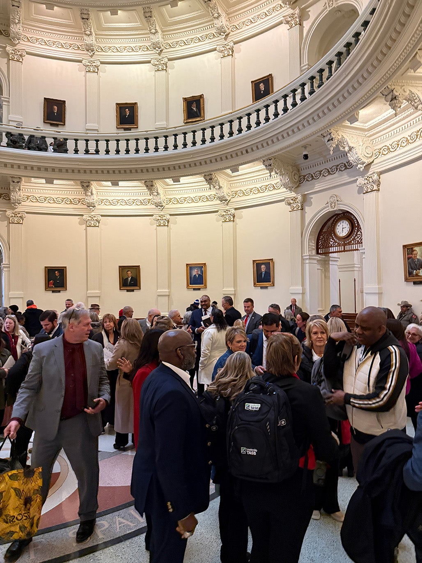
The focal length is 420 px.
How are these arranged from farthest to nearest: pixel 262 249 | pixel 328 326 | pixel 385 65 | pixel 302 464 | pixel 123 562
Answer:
1. pixel 262 249
2. pixel 385 65
3. pixel 328 326
4. pixel 123 562
5. pixel 302 464

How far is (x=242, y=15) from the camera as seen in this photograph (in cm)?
1388

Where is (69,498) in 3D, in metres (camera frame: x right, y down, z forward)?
(-1.45, 2.21, 4.30)

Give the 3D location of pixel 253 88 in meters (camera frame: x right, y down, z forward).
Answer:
(1.36, -6.24, 13.65)

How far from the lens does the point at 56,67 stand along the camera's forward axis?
1536 cm

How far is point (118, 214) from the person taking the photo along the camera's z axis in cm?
1512

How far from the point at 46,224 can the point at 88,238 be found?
1.45m

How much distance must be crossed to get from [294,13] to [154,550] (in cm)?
1378

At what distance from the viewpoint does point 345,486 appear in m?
4.31

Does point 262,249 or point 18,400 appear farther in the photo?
point 262,249

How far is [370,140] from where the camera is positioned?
9984mm

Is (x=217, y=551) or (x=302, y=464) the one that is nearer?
(x=302, y=464)

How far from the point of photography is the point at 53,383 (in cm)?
347

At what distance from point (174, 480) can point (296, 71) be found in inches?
494

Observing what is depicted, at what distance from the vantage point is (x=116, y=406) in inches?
210

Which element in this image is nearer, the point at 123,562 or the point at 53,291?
the point at 123,562

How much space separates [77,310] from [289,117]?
8444 mm

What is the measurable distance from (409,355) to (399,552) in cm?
237

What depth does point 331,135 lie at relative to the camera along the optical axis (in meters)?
9.61

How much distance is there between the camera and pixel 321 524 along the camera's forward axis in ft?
12.0

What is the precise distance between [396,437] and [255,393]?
2.62ft

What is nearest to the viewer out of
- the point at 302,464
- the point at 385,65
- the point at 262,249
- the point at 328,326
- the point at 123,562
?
the point at 302,464

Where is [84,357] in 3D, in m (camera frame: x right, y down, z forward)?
(-1.10, 0.66, 3.67)
